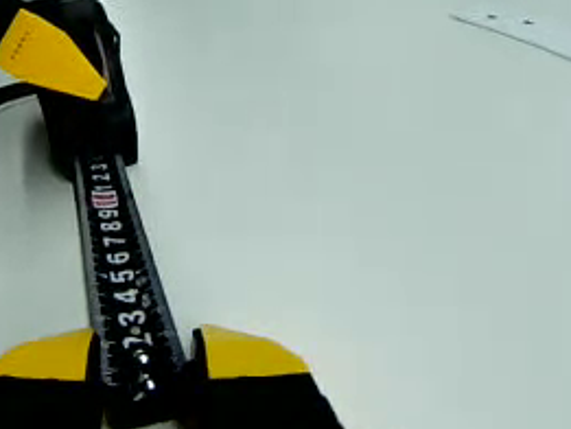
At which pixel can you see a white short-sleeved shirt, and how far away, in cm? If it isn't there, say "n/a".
n/a
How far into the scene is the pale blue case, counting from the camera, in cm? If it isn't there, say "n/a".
n/a
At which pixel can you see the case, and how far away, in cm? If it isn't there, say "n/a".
[92, 121], 19.4 centimetres
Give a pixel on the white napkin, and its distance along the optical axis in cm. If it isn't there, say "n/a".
n/a
